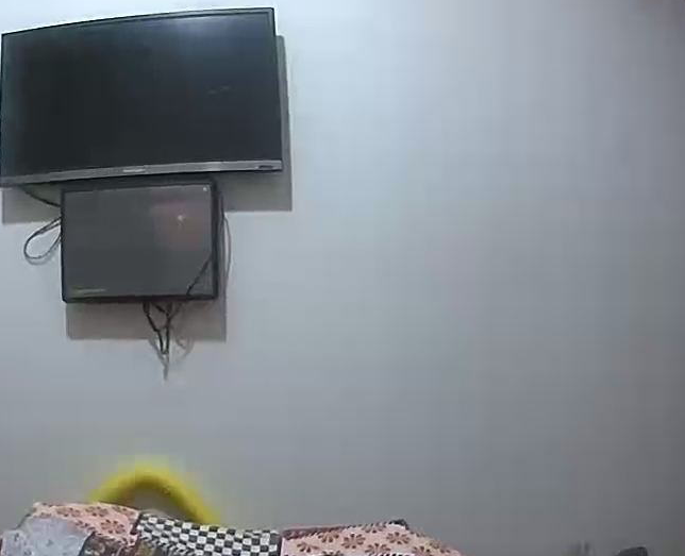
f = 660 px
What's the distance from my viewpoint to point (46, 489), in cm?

It's roughly 157.7 cm from the lens.

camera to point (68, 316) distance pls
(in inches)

About 63.0 in from the camera.

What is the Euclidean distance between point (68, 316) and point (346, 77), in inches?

Somewhere around 38.2 in.

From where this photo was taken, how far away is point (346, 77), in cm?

169.9 cm, roughly.

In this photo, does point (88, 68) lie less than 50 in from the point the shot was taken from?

No

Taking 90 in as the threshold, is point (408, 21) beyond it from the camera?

No

